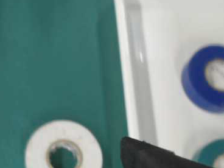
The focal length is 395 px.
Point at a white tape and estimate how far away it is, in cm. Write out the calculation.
Pixel: (63, 159)
Endpoints: (25, 159), (102, 159)
Apparent size = 102 - 25 = 77 px
Real size: about 7.4 cm
Depth = focal length * real size / apparent size = 395 * 7.4 / 77 = 38.0 cm
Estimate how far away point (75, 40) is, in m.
0.435
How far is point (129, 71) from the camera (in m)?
0.384
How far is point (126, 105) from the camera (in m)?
0.377
